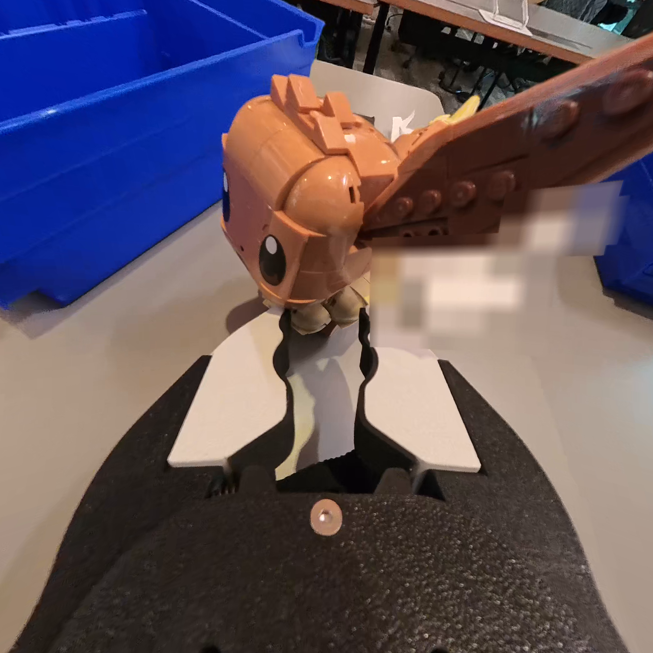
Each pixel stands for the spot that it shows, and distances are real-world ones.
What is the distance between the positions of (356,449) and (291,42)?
281 millimetres

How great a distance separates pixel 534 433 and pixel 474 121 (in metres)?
0.221

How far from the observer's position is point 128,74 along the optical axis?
0.294 m

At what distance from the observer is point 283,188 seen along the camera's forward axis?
0.273ft

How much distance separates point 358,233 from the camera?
9.6 cm

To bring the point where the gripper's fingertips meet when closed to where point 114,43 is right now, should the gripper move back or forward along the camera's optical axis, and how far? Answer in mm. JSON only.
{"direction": "forward", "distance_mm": 129}

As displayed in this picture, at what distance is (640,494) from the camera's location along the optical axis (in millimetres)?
197

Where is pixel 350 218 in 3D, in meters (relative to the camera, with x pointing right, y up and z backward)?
(0.008, 0.033, -0.085)

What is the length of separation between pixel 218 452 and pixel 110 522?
2.1 cm

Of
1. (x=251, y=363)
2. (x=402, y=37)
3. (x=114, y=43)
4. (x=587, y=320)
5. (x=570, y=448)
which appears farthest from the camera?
(x=402, y=37)

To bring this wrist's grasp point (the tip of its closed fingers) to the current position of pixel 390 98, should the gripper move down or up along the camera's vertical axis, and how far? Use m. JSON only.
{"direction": "up", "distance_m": 0.341}

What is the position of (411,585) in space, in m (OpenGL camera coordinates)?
(0.013, -0.040, -0.042)

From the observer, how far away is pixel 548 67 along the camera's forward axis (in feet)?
4.277

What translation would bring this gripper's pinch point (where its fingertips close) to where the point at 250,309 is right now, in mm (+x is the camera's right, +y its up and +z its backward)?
(-56, 4, -59)

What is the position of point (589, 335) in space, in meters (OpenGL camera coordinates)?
(0.335, -0.011, -0.349)

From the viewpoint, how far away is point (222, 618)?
3.9 centimetres

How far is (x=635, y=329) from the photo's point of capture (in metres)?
0.380

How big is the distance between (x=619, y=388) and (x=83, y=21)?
62.1 centimetres

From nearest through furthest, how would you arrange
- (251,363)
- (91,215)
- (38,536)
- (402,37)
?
1. (251,363)
2. (38,536)
3. (91,215)
4. (402,37)

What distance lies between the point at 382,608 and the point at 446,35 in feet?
6.035

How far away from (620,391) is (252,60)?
0.434m

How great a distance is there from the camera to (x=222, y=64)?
165mm

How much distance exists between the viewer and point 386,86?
1.440 feet

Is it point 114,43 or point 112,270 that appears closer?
point 112,270

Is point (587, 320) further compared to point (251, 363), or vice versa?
point (587, 320)

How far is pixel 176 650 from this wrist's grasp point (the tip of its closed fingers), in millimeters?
121

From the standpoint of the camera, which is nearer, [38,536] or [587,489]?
[38,536]
